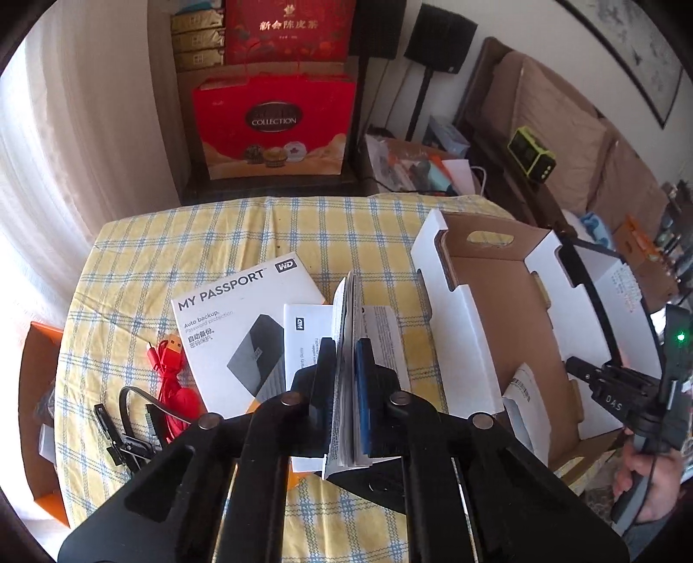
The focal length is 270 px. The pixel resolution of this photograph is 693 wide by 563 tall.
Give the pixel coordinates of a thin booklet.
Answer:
[347,329]

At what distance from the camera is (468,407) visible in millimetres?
155

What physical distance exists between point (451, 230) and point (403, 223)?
0.065m

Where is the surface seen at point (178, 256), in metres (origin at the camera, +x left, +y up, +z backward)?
(0.161, 0.023, -0.225)

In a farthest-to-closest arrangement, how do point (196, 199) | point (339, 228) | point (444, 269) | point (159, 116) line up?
point (196, 199) > point (159, 116) > point (339, 228) > point (444, 269)

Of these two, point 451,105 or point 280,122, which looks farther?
point 451,105

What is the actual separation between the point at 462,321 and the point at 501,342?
0.093 meters

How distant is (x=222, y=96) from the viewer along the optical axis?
385mm

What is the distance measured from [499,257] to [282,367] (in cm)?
26.9

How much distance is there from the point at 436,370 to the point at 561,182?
0.946 metres

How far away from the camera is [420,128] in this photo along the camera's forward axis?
0.932 metres

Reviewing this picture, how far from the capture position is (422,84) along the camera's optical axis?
0.698m

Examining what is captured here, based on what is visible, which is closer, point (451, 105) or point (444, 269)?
point (444, 269)

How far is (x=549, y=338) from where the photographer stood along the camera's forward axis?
233mm

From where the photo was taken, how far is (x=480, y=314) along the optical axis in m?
0.236

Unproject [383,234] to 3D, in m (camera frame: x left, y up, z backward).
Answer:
(-0.041, 0.047, -0.278)

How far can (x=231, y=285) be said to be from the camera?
17.3 cm

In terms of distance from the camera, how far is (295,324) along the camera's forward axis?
0.475ft
